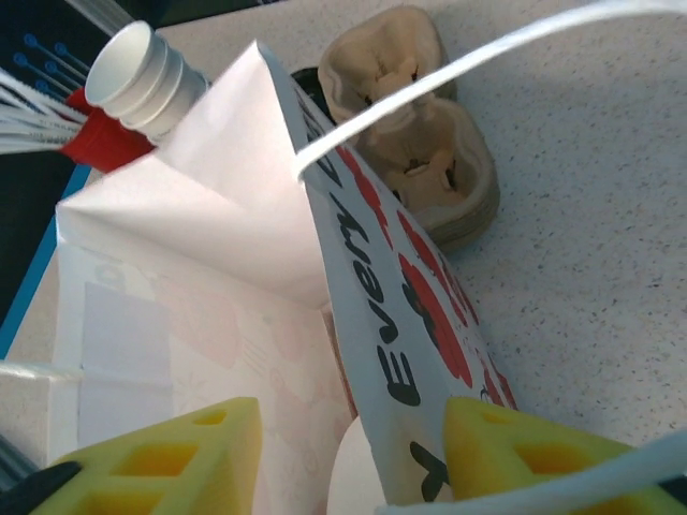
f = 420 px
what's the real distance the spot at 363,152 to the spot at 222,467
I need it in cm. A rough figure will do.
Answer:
roughly 29 centimetres
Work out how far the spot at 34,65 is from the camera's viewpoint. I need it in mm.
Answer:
685 millimetres or so.
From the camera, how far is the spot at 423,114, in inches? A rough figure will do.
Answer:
About 12 inches from the camera.
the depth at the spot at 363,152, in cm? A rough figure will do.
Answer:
Approximately 34 centimetres.
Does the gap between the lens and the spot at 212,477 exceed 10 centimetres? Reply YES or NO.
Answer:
NO
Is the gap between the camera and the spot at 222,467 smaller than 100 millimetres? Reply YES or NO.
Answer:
YES
